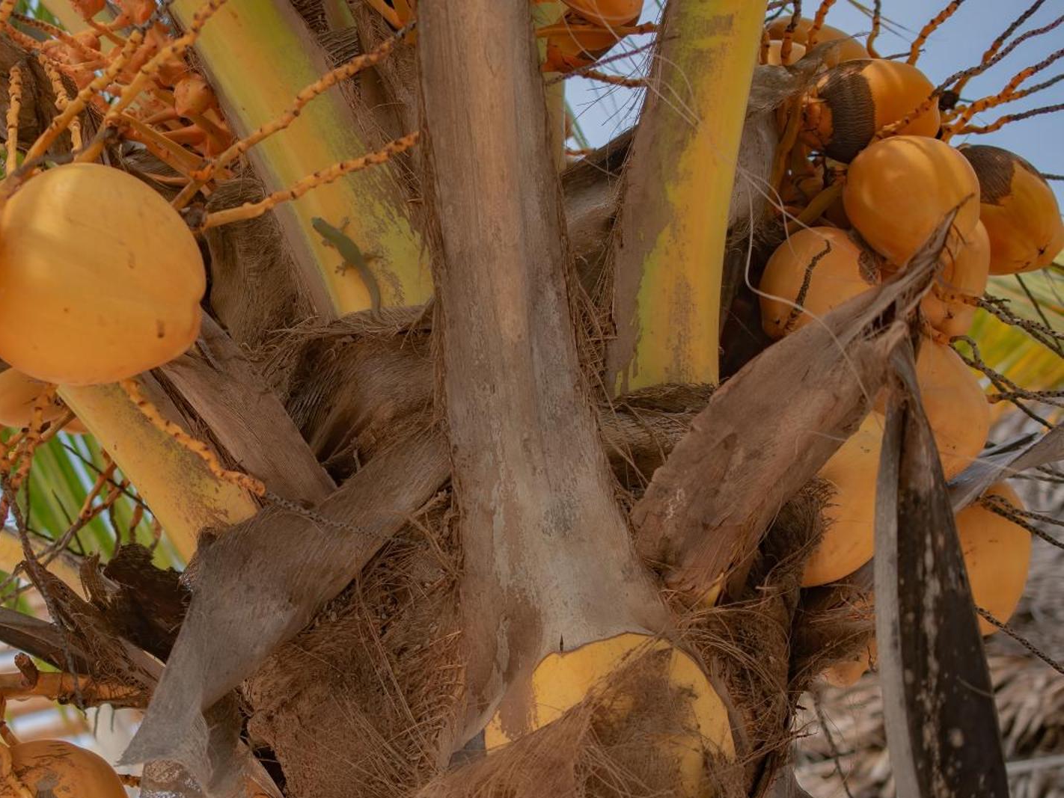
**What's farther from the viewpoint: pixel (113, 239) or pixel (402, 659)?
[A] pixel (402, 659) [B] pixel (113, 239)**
A

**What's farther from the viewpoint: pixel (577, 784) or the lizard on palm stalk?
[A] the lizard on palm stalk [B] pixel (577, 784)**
A

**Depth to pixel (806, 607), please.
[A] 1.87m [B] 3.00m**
A

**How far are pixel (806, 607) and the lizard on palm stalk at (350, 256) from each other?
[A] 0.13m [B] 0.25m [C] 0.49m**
C

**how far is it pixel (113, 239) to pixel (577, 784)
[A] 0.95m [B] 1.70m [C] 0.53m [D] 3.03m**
C

